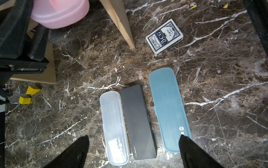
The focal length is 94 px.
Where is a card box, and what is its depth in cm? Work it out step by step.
Location: (164, 37)
Edges: (158, 28), (170, 46)
Size in the image = sqrt((170 - 158)^2 + (46 - 28)^2) = 22 px
Physical size ≈ 6.8 cm
Distance = focal length * physical size / size in the image = 94 * 6.8 / 22 = 29.1 cm
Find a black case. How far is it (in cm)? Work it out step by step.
Location: (138, 122)
Edges: (127, 126), (149, 120)
Size in the image = sqrt((149 - 127)^2 + (126 - 120)^2) = 23 px
Physical size ≈ 7.2 cm
Distance = focal length * physical size / size in the image = 94 * 7.2 / 23 = 29.4 cm
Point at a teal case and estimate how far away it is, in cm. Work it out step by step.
Location: (168, 109)
Edges: (155, 114), (183, 106)
Size in the image = sqrt((183 - 155)^2 + (114 - 106)^2) = 29 px
Physical size ≈ 7.9 cm
Distance = focal length * physical size / size in the image = 94 * 7.9 / 29 = 25.6 cm
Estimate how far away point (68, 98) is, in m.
0.396
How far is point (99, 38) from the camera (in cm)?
37.7
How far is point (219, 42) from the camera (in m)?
0.255
